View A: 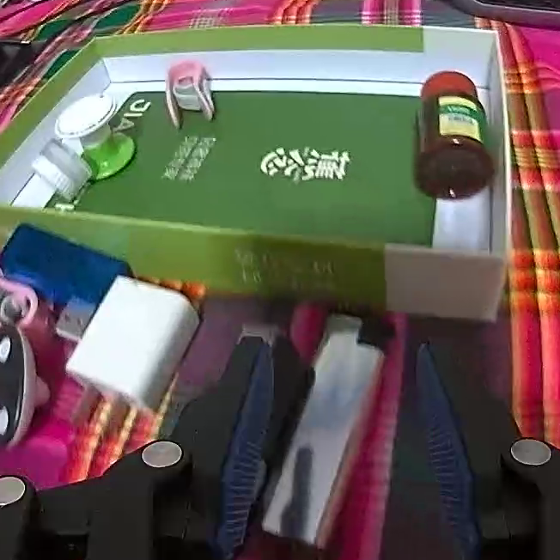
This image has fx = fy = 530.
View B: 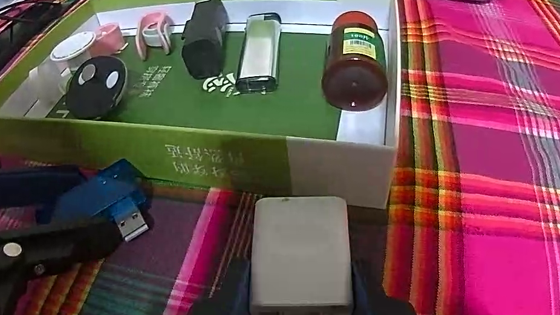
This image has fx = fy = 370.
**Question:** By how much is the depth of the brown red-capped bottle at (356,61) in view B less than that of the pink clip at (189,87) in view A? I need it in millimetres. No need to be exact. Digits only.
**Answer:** 111

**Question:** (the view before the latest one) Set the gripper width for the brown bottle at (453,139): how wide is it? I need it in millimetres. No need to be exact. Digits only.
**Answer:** 26

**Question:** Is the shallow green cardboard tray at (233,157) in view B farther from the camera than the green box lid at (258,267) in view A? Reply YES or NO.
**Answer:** NO

